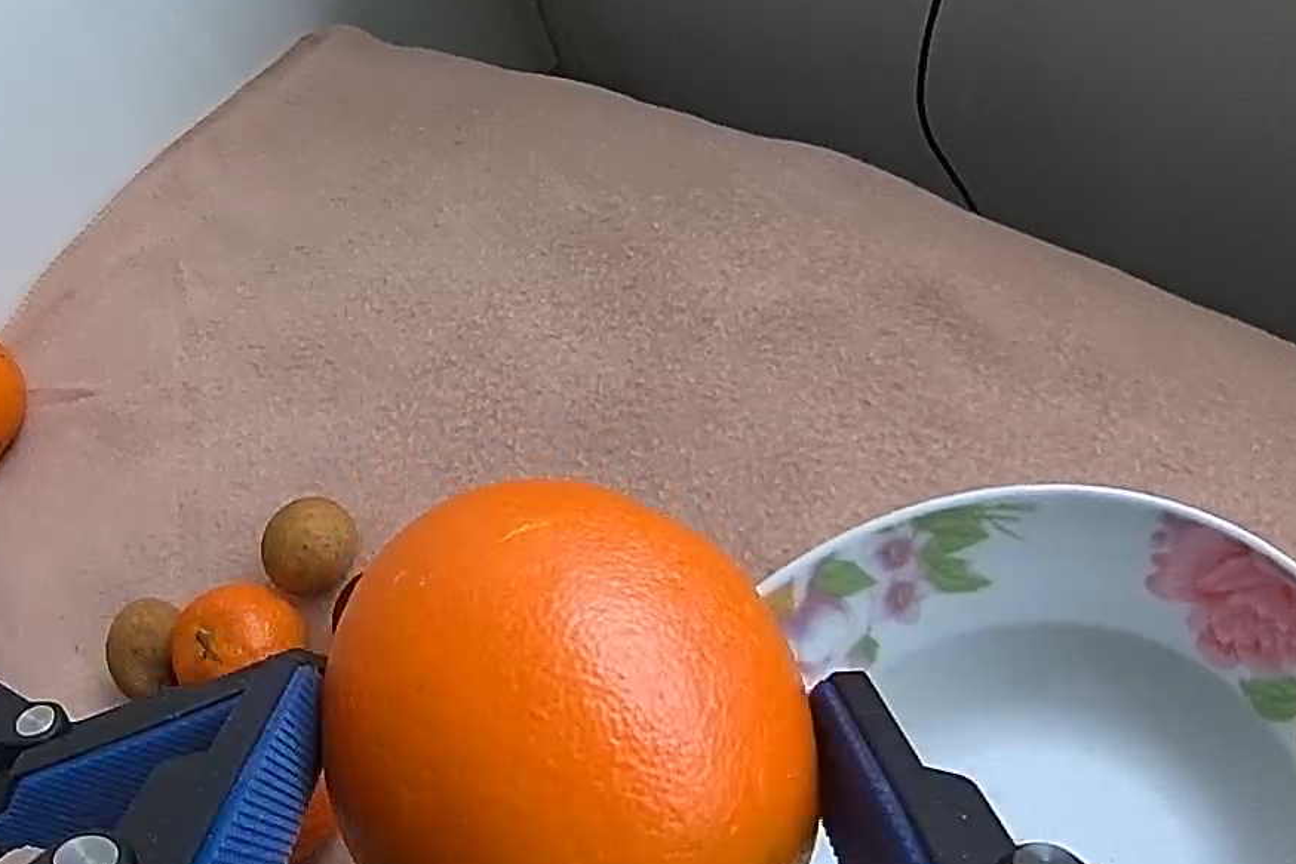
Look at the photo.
### To correct an aim that landed on the orange at (562, 704) when the small brown fruit at (307, 544) was the target, which way in the image should it move, right or left?
Options: right | left
left

### Which direction, right or left, must x grow across the image so that the orange at (562, 704) gets a larger x than the small brown fruit at (307, 544)?
Options: right | left
right

### In a camera coordinate system whose z axis points into the scene, would the orange at (562, 704) sit at a lower z than the small brown fruit at (307, 544)?
Options: no | yes
yes

### If the two objects were slid sideways until they lined up along the camera's line of sight, which would be blocked from view, the orange at (562, 704) or the small brown fruit at (307, 544)?
Options: the small brown fruit | the orange
the small brown fruit

